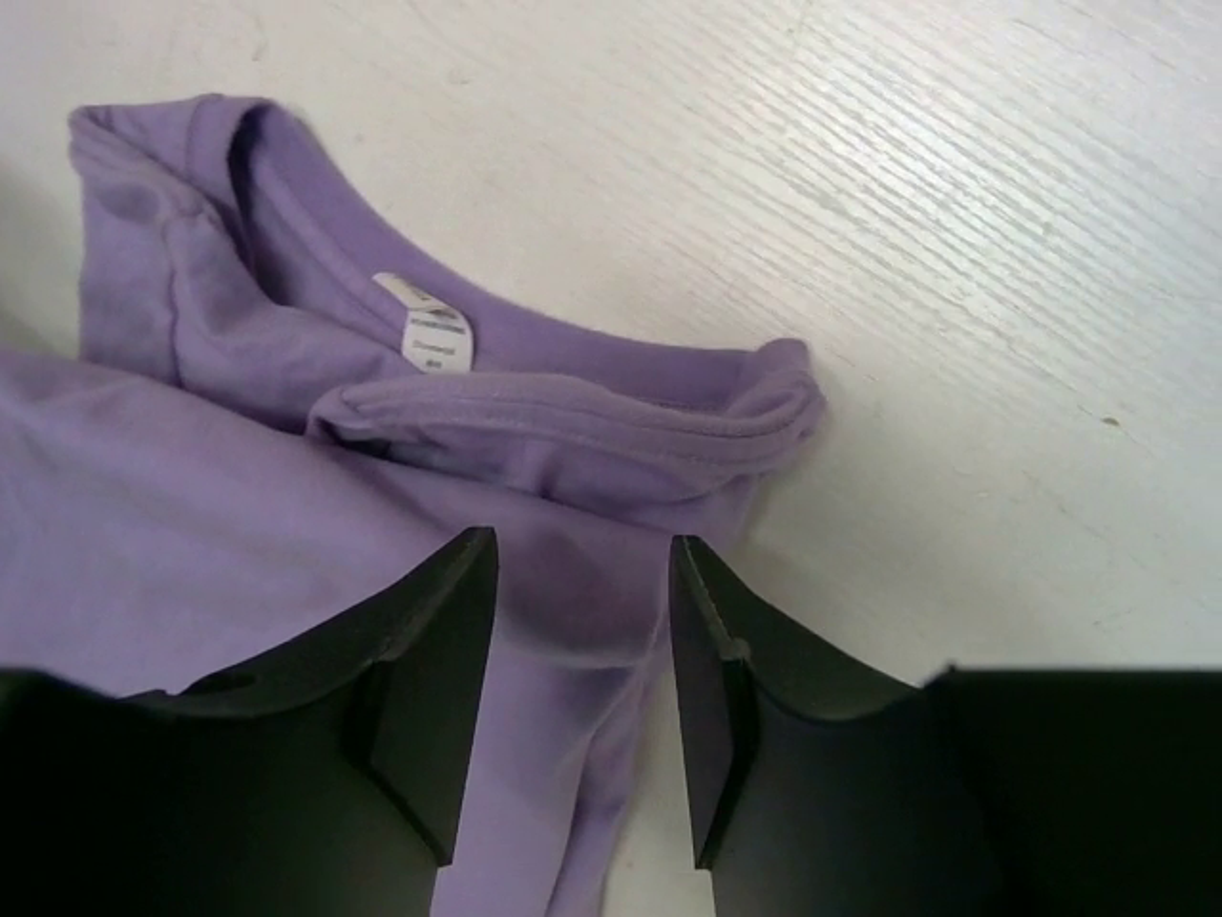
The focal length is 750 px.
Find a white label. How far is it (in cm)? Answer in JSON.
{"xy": [440, 342], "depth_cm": 21.6}
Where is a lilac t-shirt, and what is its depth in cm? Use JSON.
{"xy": [214, 488], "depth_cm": 20.2}
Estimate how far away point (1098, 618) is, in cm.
18.2
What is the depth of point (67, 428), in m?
0.209
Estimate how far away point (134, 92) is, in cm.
24.0
